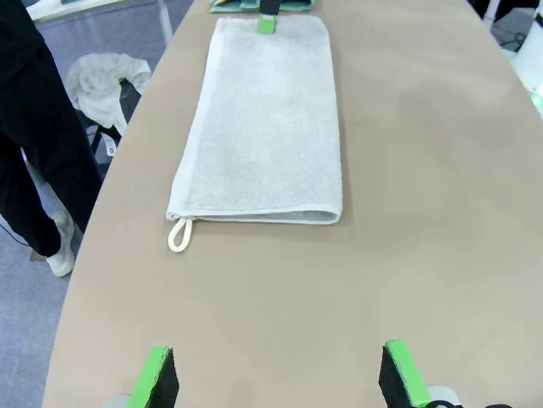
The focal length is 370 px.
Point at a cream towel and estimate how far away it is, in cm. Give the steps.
Pixel: (264, 122)
Edges: (188, 135), (339, 127)
Span in the image = sqrt((339 - 188)^2 + (135 - 127)^2) = 151 px
True span: about 18.0 cm
Distance from the camera = focal length * true span / span in the image = 370 * 18.0 / 151 = 44.1 cm
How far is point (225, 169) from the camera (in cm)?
39.4
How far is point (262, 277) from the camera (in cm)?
33.4
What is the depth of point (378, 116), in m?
0.430
